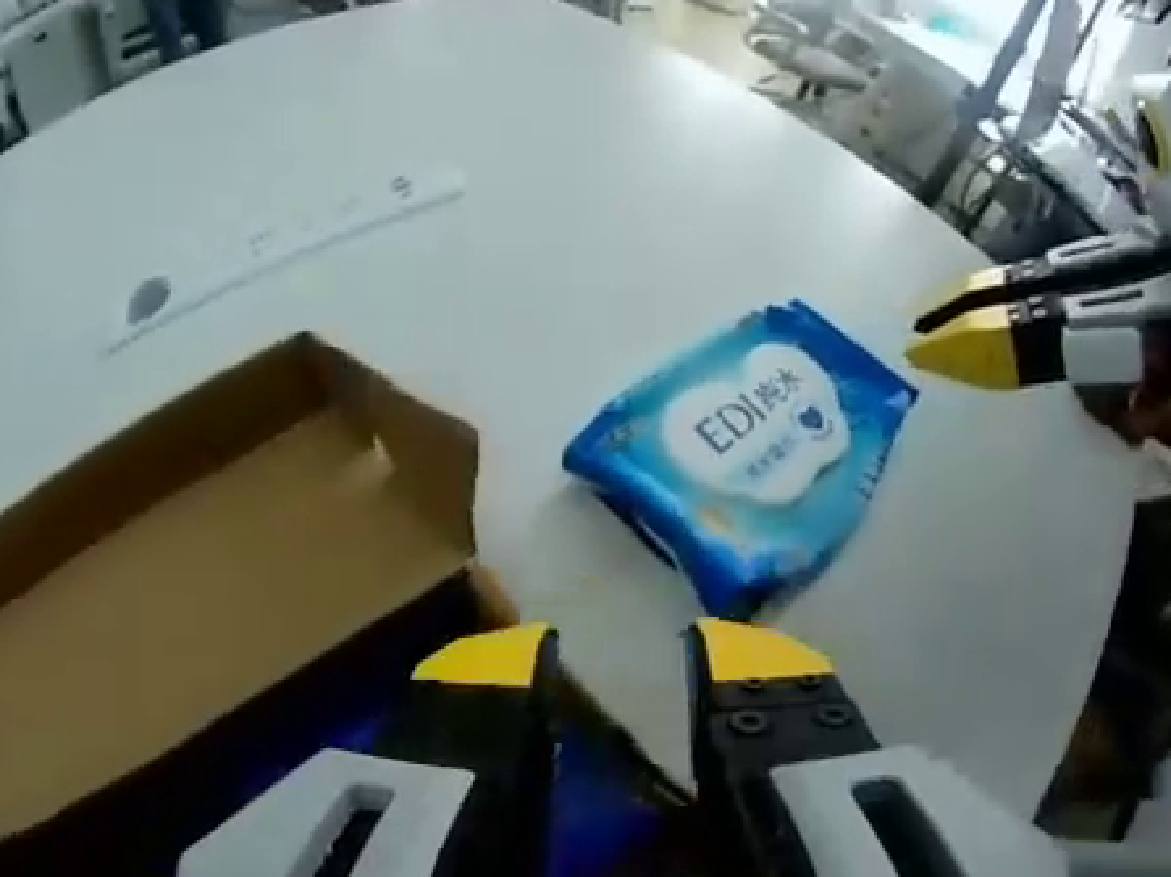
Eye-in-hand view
1. Toward the blue wipes pack: does the brown cardboard shoe box at pixel x=284, y=607 go closer to the camera or farther from the camera?
farther
2. which way does the blue wipes pack move in the image to get to the brown cardboard shoe box at pixel x=284, y=607, up or down?
down
3. Is the blue wipes pack narrow enough to fit between fingers with a 20 cm opening?
yes
4. I'm trying to figure out the layout here. Is the brown cardboard shoe box at pixel x=284, y=607 on the left or the right of the blue wipes pack in the photo?
left
